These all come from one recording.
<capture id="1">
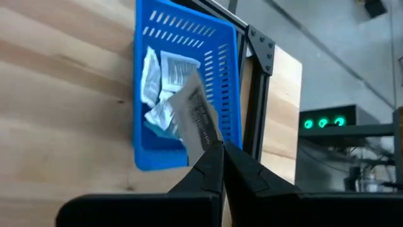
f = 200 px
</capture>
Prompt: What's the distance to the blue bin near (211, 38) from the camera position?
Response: 248mm

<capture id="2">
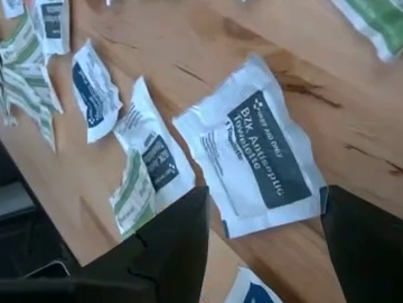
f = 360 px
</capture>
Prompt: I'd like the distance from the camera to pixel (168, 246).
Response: 71mm

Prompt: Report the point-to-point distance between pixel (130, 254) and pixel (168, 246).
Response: 7mm

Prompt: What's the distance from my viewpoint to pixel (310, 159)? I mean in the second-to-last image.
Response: 1481mm

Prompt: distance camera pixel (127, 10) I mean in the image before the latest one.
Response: 229mm

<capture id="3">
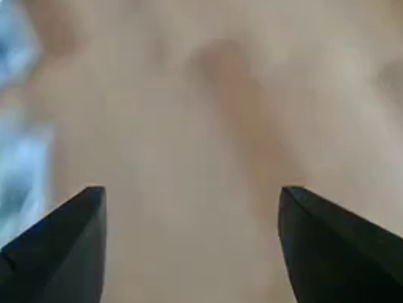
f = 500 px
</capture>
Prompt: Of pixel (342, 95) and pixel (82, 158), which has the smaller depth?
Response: pixel (82, 158)

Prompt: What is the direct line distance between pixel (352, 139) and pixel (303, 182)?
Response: 37mm

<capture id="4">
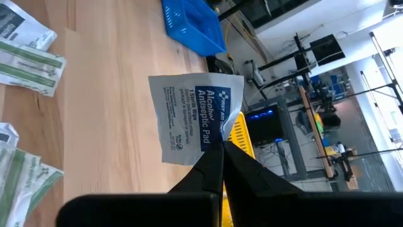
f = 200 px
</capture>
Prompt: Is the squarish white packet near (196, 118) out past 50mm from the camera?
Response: yes

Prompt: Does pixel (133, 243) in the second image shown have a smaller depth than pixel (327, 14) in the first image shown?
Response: yes

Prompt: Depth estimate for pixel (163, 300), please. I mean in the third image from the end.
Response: 63mm

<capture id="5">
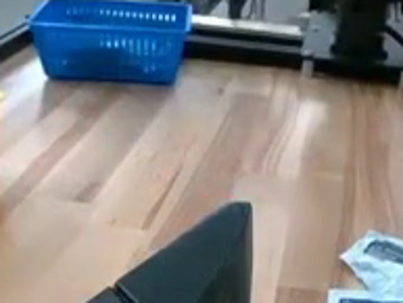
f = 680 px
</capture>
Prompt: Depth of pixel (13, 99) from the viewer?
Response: 651mm

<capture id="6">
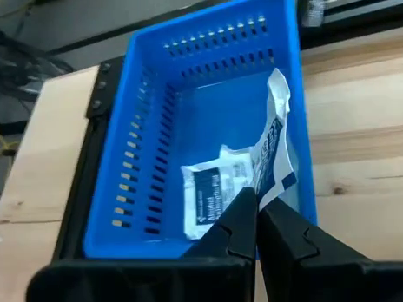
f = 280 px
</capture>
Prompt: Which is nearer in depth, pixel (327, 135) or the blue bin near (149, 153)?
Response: pixel (327, 135)

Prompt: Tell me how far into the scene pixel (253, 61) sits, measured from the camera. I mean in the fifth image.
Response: 774mm

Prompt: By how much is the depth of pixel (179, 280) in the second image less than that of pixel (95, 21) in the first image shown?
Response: 135mm

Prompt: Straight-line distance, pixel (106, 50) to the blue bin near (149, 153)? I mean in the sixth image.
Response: 1851mm

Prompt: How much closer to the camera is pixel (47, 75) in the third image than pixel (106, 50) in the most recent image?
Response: 1604mm

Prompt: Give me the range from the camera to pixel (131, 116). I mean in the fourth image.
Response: 266mm

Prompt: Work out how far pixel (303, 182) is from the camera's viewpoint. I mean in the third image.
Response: 250mm

